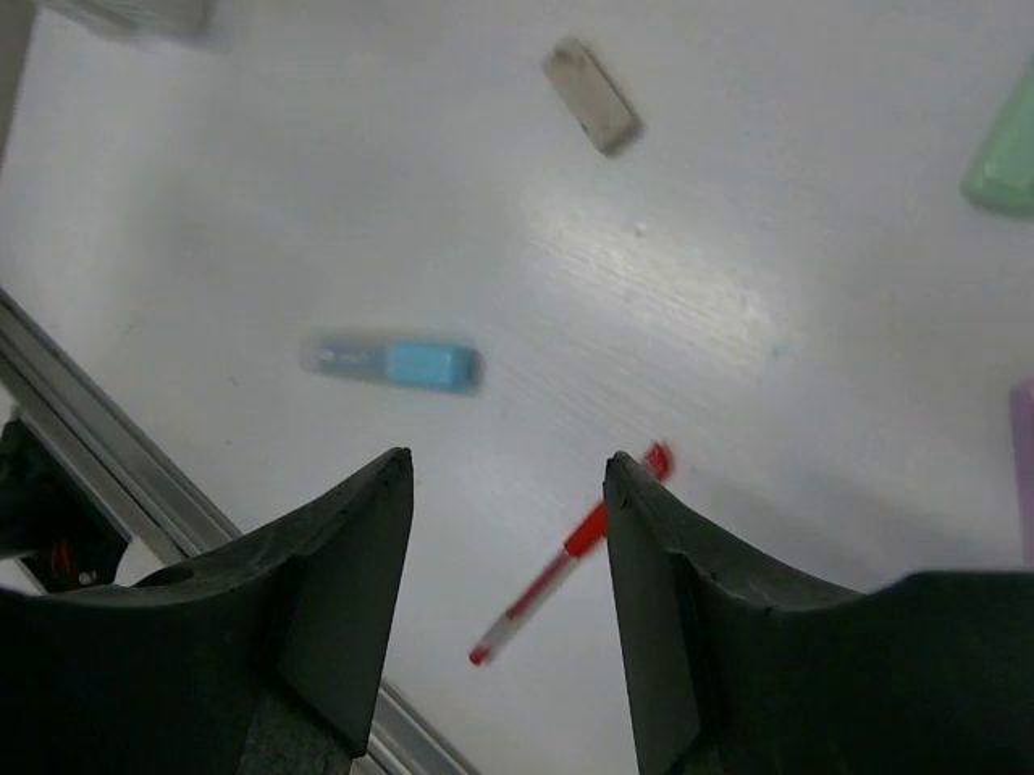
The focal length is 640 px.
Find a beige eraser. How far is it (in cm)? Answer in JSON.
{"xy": [608, 121], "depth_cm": 27.8}
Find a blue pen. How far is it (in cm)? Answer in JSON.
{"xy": [432, 364], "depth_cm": 31.7}
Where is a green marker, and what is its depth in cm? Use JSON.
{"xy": [999, 178], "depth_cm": 20.6}
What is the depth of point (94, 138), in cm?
50.4
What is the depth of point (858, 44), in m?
0.238
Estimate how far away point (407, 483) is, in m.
0.144
